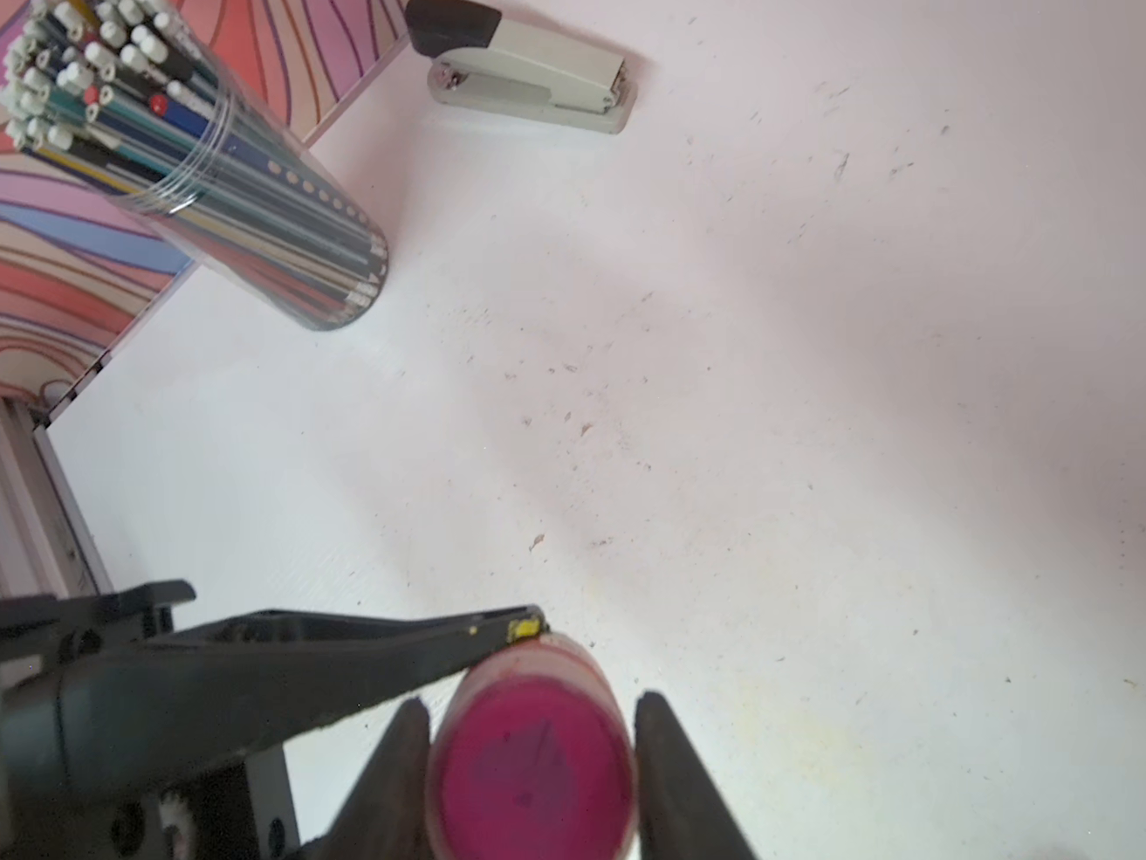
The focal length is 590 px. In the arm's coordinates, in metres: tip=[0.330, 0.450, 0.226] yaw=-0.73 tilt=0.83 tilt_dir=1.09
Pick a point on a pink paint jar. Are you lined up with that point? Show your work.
Pink paint jar: at (533, 808)
Spot straight below the gripper: (542, 729)
Gap right in the image ≈ 0.002 m
Gap up in the image ≈ -0.008 m
Image right, in the arm's axes = (cos(yaw), sin(yaw)) = (cos(-0.73), sin(-0.73)) = (0.745, -0.667)
Image up, in the arm's axes = (-sin(yaw), cos(yaw)) = (0.667, 0.745)
Move = gap right × image right + gap up × image up = 0.002 × (0.745, -0.667) + (-0.008) × (0.667, 0.745) = (-0.004, -0.007) m
New position = tip + move = (0.330, 0.450) + (-0.004, -0.007) = (0.326, 0.443) m
Length of the move = √((-0.004)² + (-0.007)²) = 0.008 m
Lined up (within 0.02 m)? 0.008 < 0.02, so yes
